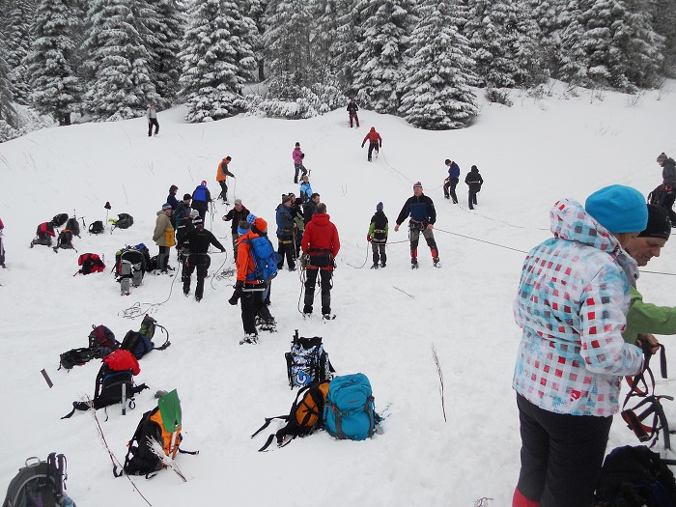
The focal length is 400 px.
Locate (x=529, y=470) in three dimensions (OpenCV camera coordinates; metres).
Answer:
(1.15, 1.30, 2.37)

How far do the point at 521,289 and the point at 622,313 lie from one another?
18.0 inches

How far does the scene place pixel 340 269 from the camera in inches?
419

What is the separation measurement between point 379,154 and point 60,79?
75.9 feet

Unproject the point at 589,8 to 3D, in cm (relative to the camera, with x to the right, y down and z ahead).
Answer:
(1629, -1589, 2559)

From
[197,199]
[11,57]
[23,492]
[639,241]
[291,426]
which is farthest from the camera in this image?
[11,57]

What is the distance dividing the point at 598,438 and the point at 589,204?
1225 millimetres

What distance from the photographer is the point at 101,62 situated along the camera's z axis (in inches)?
1066

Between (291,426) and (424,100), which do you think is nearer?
(291,426)

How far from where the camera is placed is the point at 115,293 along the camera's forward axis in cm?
966

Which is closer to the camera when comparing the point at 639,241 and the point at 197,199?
the point at 639,241

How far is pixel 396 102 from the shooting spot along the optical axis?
930 inches

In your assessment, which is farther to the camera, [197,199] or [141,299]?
[197,199]

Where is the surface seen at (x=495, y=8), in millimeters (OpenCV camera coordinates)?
(9234, -14346, 23109)

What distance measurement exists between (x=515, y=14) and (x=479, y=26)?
2.29 metres

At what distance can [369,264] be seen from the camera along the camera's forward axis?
1123 centimetres

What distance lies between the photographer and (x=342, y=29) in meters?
25.8

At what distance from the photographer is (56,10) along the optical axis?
26.1m

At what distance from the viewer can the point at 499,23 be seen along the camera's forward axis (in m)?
24.0

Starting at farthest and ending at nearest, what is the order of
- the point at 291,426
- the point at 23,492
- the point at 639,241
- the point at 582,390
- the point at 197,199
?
the point at 197,199
the point at 291,426
the point at 23,492
the point at 639,241
the point at 582,390

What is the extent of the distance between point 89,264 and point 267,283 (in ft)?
20.1

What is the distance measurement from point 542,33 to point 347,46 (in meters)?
13.8

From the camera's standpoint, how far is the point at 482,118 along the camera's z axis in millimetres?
22266
